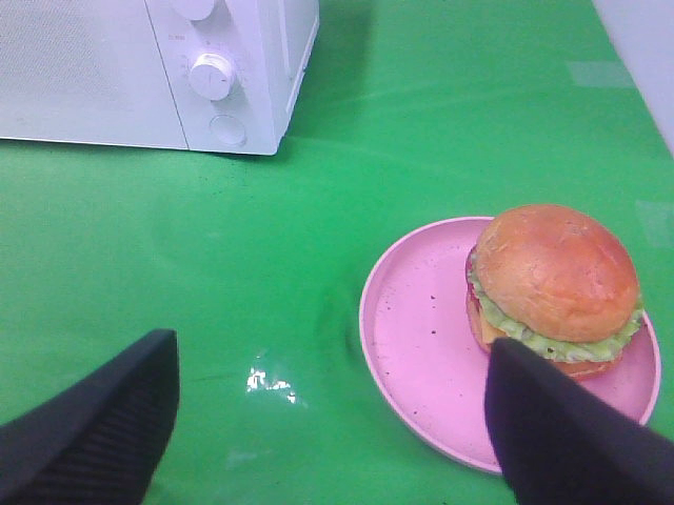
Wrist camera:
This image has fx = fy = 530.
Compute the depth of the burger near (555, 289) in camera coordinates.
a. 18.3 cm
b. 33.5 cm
b
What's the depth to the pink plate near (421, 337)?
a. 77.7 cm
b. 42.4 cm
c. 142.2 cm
b
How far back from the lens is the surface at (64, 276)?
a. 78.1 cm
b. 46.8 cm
b
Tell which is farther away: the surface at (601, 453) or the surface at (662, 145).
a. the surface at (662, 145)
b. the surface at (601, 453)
a
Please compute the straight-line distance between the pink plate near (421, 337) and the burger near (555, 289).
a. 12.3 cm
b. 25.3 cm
a
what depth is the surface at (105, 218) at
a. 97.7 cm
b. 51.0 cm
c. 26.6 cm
b
